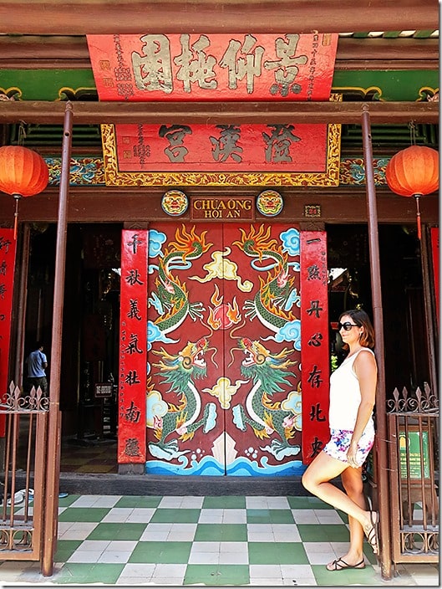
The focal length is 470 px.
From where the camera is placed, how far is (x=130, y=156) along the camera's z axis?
4.95m

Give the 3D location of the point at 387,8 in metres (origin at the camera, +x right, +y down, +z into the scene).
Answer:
(1.11, -1.91, 3.15)

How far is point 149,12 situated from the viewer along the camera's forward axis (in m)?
3.17

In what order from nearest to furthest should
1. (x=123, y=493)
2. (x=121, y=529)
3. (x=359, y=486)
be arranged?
(x=359, y=486), (x=121, y=529), (x=123, y=493)

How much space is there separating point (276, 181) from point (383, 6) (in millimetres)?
2140

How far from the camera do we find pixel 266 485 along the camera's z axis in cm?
475

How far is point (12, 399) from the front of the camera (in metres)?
3.14

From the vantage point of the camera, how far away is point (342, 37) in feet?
13.2

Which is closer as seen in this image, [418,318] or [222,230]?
[222,230]

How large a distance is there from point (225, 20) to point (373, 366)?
2.51 m

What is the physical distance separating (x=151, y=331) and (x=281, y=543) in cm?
246

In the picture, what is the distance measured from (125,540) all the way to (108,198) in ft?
11.1

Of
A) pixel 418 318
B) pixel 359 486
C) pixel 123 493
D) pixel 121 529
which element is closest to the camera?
pixel 359 486

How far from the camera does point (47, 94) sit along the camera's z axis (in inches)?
178

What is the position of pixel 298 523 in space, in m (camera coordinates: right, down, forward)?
(0.66, 1.93, 3.96)

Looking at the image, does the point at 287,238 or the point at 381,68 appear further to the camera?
the point at 287,238

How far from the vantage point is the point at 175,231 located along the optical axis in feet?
17.2

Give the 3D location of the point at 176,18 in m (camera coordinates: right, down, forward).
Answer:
(-0.30, -1.86, 3.17)

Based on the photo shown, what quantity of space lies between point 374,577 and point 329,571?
277 millimetres

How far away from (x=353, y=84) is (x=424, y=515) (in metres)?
3.67

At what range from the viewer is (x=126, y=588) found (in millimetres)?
2812

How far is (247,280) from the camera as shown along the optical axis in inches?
204

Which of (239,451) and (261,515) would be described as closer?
(261,515)
